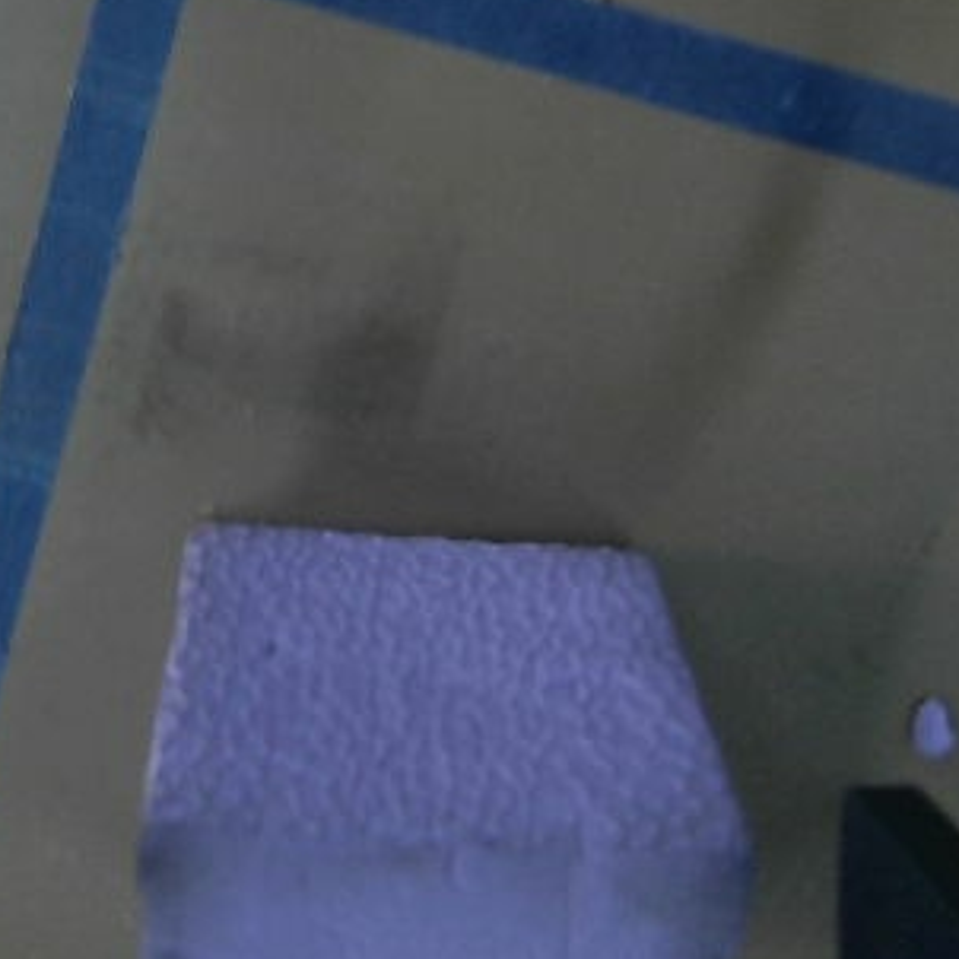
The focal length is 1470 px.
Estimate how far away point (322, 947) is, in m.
0.139
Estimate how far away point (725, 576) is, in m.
0.191
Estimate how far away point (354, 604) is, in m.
0.172
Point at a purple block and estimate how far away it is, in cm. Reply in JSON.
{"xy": [442, 814], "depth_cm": 13.8}
